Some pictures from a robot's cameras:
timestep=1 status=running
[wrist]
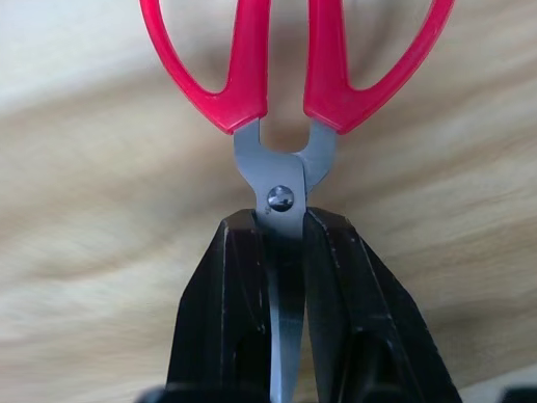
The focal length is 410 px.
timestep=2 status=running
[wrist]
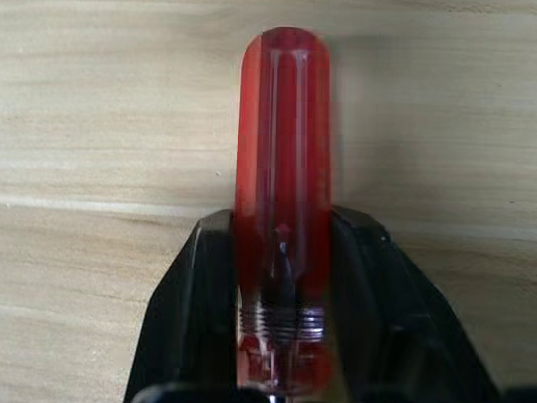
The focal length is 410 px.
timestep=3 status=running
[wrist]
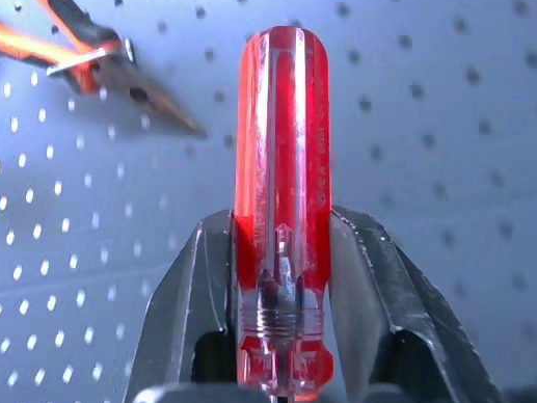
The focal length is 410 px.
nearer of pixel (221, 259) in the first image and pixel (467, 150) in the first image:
Pixel (221, 259) in the first image
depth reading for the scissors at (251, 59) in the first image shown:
10.1 centimetres
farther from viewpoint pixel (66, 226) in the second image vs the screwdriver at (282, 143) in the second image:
Pixel (66, 226) in the second image
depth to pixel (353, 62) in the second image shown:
12.3 centimetres
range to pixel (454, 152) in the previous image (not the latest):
11.5 centimetres
